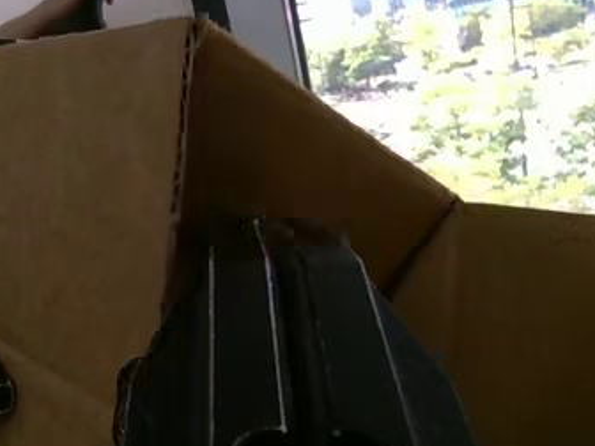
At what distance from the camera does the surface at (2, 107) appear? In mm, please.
123 mm

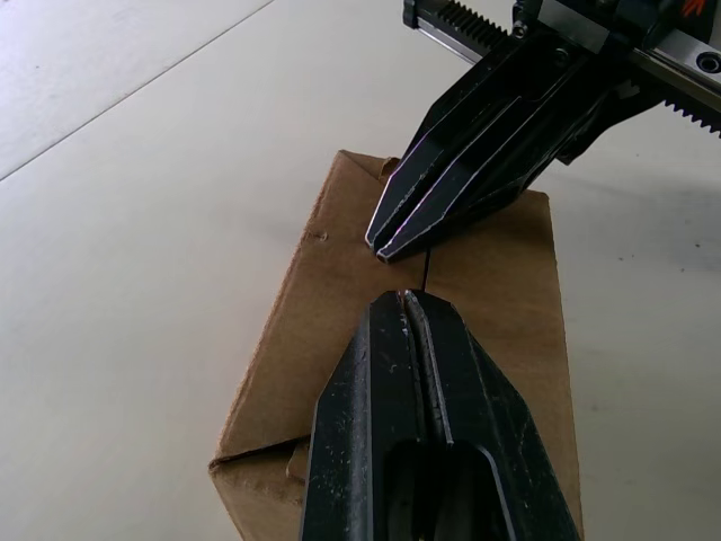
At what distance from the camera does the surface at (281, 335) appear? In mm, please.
97 mm

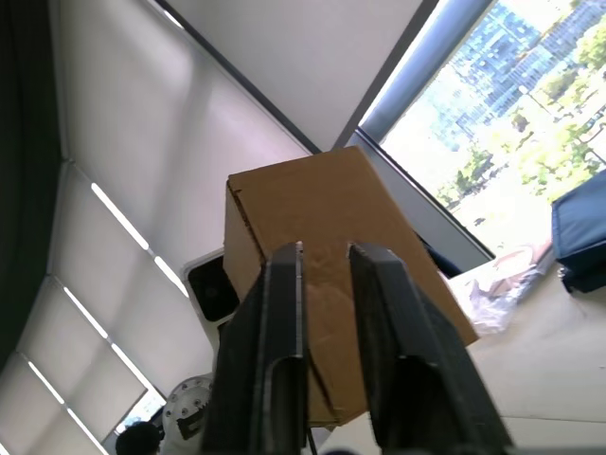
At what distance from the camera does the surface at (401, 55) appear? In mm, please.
1019 mm

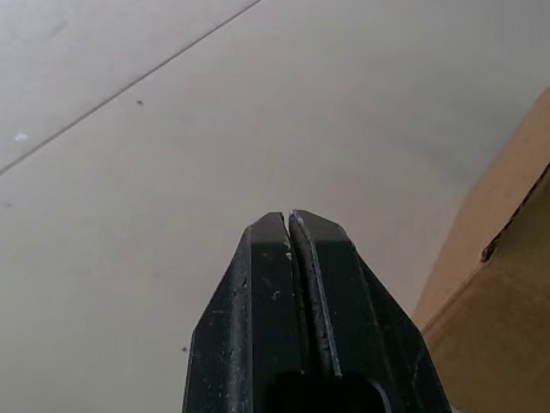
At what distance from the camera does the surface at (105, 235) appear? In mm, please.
183 mm

